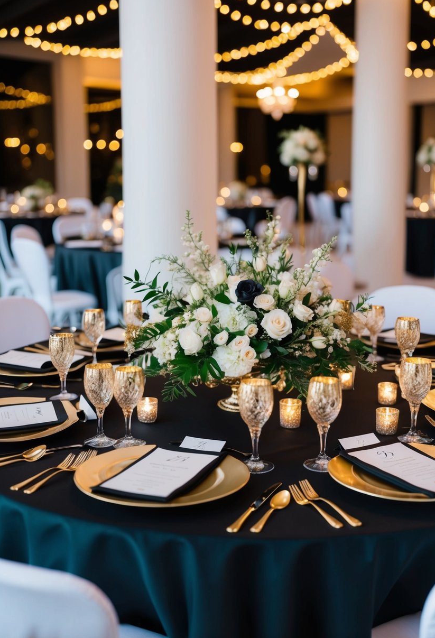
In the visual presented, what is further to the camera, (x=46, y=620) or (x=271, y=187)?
(x=271, y=187)

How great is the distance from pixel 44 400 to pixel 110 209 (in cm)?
808

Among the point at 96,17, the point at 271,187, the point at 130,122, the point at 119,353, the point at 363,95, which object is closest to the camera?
the point at 119,353

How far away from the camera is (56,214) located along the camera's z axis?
29.1 feet

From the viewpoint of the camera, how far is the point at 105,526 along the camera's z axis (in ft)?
4.63

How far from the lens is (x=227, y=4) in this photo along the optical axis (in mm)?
9545

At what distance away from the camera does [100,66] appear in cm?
1379

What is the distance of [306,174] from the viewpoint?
17.3 metres

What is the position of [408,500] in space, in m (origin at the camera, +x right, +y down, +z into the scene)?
(0.39, 0.37, 1.47)

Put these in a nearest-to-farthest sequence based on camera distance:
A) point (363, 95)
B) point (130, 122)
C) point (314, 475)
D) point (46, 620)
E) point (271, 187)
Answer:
1. point (46, 620)
2. point (314, 475)
3. point (130, 122)
4. point (363, 95)
5. point (271, 187)

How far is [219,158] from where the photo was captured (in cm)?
1554

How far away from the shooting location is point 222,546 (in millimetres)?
1358

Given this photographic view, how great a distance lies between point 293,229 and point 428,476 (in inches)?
494

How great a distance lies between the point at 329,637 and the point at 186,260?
101 inches

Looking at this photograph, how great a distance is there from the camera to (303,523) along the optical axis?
1.41 metres

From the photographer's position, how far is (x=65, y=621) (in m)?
1.04

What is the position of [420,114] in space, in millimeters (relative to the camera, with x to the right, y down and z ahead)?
(4682, -4694, 16420)

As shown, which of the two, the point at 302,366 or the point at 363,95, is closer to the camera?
the point at 302,366

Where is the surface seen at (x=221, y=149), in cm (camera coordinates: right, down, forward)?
(9, -367, 1545)

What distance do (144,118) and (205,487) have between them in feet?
8.63

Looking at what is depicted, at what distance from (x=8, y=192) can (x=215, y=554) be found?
496 inches

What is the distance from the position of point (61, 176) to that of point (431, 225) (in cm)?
700
